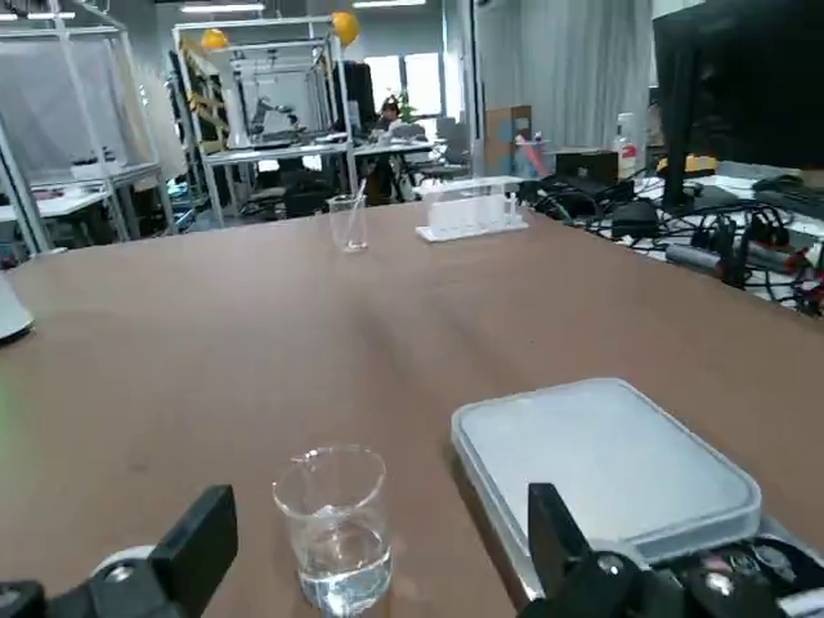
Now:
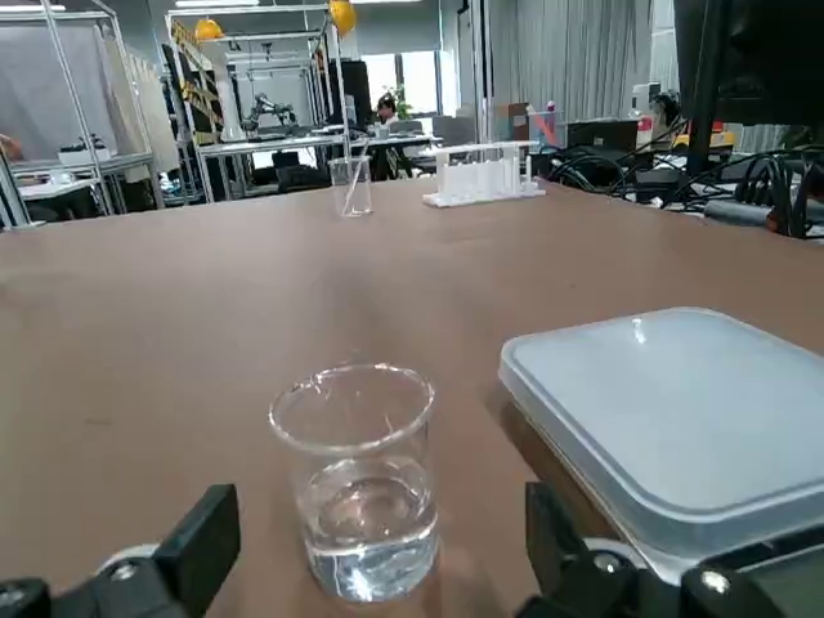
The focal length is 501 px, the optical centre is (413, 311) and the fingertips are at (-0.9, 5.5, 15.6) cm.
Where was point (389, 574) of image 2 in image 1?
[355, 595]
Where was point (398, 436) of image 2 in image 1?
[361, 504]
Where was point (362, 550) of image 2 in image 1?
[338, 577]
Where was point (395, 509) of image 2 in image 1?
[363, 547]
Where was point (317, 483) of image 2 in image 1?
[306, 528]
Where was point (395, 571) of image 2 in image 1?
[360, 592]
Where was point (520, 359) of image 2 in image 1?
[466, 428]
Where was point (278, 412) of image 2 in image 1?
[279, 484]
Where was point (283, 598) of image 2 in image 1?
[283, 610]
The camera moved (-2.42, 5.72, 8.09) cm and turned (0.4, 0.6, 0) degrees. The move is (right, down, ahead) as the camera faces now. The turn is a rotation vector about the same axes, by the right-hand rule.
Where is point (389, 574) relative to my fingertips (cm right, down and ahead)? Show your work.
In image 1: (355, 595)
Lens distortion: small
Without the rotation = (355, 595) rotated by (-0.4, -0.6, 0) degrees = (349, 600)
Disparity in x = 349 - 389 = -40 px
Pixels from centre = 349 - 413 = -64 px
Depth = (focal length × move right - pixels from centre × move ahead) / disparity = (501 × (-2.42) - (-64) × 8.09) / (-40) = (-1212.42 - (-517.76)) / (-40) = -694.66 / (-40) = 17.4 cm
Right of the camera = (x - centre x) × depth / focal length = (389 - 413) × 17.4 / 501 = -0.8 cm
Down from the camera = (y - centre y) × depth / focal length = (574 - 311) × 17.4 / 501 = 9.1 cm
Offset = (right, down, depth) - fingertips = (-0.8, 9.1, 17.4) - (-0.9, 5.5, 15.6) = (0.1, 3.6, 1.8) cm
Would closing now pinch that exact spot? no
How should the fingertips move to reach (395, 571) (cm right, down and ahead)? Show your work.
In image 1: (360, 592)
Lens distortion: small
Without the rotation = (360, 592) rotated by (-0.4, -0.6, 0) degrees = (354, 597)
Disparity in x = 354 - 395 = -41 px
Pixels from centre = 354 - 413 = -59 px
Depth = (focal length × move right - pixels from centre × move ahead) / disparity = (501 × (-2.42) - (-59) × 8.09) / (-41) = (-1212.42 - (-477.31)) / (-41) = -735.11 / (-41) = 17.9 cm
Right of the camera = (x - centre x) × depth / focal length = (395 - 413) × 17.9 / 501 = -0.6 cm
Down from the camera = (y - centre y) × depth / focal length = (571 - 311) × 17.9 / 501 = 9.3 cm
Offset = (right, down, depth) - fingertips = (-0.6, 9.3, 17.9) - (-0.9, 5.5, 15.6) = (0.3, 3.8, 2.3) cm
Would closing now pinch that exact spot? no
